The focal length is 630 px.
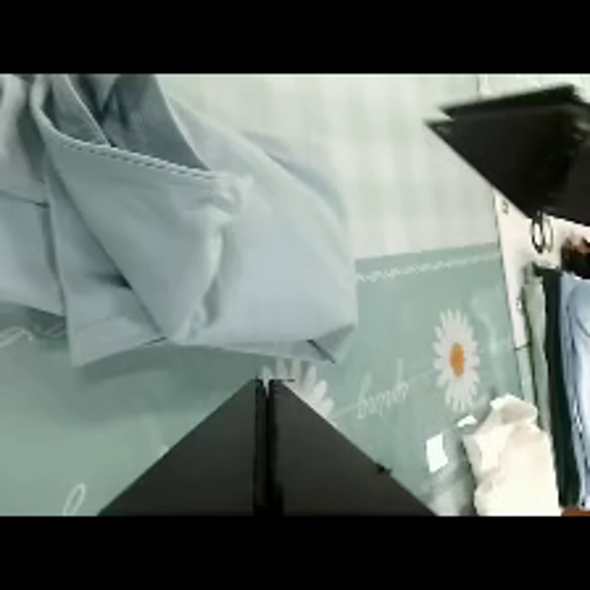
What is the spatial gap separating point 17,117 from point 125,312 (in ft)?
0.423

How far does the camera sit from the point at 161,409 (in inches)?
16.49

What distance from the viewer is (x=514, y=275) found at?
2.903 feet

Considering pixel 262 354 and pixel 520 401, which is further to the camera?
pixel 520 401

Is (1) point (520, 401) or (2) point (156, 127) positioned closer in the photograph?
(2) point (156, 127)

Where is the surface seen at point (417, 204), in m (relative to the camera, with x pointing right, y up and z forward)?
(0.158, 0.112, 0.702)

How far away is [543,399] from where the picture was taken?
35.20 inches

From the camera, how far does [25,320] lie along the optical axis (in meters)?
0.355

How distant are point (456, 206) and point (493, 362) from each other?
20.4 centimetres

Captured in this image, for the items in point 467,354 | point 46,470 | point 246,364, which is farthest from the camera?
point 467,354

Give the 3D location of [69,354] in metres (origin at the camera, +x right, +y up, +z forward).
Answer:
(-0.121, -0.029, 0.373)

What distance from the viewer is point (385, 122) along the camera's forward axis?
2.192 ft

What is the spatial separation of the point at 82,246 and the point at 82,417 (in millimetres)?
103

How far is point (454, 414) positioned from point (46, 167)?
51.9 cm

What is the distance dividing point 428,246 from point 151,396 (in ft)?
1.345

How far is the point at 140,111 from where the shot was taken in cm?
41.3

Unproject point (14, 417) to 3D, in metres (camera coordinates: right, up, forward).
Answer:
(-0.142, -0.061, 0.345)

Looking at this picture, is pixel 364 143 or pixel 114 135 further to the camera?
pixel 364 143

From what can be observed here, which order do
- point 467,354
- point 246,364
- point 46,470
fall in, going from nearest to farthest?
point 46,470 → point 246,364 → point 467,354

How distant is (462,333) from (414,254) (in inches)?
5.06

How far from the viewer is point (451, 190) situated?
769mm

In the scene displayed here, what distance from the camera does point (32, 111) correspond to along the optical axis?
367mm

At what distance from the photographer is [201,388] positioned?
0.446 meters
